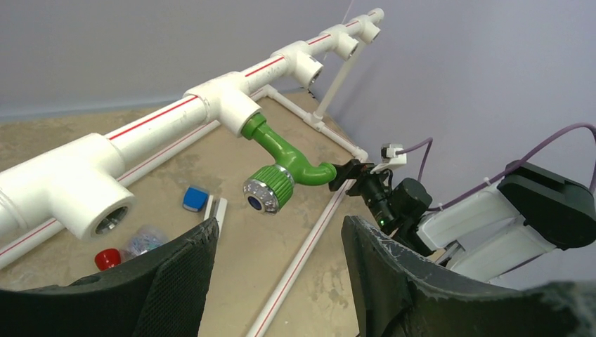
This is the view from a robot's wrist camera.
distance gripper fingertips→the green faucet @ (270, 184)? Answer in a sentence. The green faucet sits 10 cm from the gripper's fingertips.
